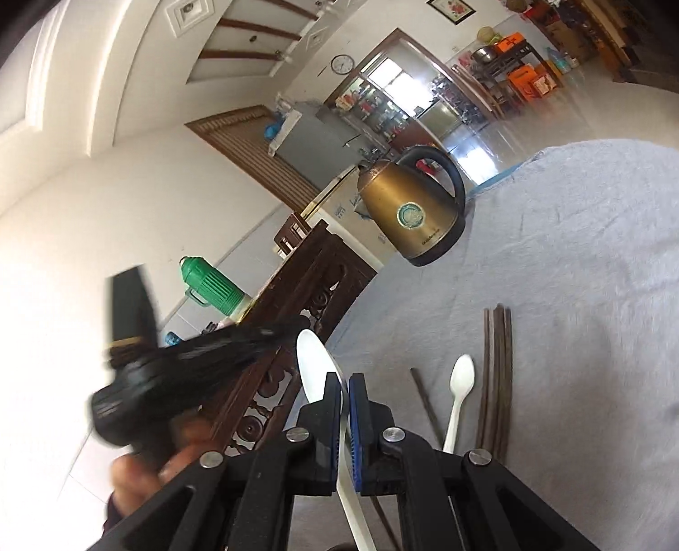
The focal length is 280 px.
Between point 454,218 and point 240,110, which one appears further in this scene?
point 240,110

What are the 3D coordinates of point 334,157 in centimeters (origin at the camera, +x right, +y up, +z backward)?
(-4.8, 126.5, -277.3)

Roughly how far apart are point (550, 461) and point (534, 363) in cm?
9.5

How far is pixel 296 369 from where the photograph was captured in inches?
25.23

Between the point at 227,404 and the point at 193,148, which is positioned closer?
the point at 227,404

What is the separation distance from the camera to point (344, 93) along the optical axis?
12.686 ft

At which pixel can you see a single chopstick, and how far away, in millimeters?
[424,398], 280 millimeters

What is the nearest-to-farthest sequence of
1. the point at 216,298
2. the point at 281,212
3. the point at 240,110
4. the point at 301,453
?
the point at 301,453, the point at 216,298, the point at 281,212, the point at 240,110

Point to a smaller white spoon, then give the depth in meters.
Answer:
[461, 386], 0.245 meters

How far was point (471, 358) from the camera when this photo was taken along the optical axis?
0.871 feet

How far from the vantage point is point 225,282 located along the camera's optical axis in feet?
3.44

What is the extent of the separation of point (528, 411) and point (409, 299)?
0.32 meters

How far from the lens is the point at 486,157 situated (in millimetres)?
2435

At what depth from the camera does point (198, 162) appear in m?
2.19

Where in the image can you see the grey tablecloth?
(585, 269)

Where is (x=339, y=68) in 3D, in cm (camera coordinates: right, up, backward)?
(-0.5, 335.7, -357.3)

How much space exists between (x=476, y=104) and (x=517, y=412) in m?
4.62

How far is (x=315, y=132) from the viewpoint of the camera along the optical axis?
2.66 m

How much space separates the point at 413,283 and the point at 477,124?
4465 mm

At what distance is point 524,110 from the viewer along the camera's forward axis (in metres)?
2.46
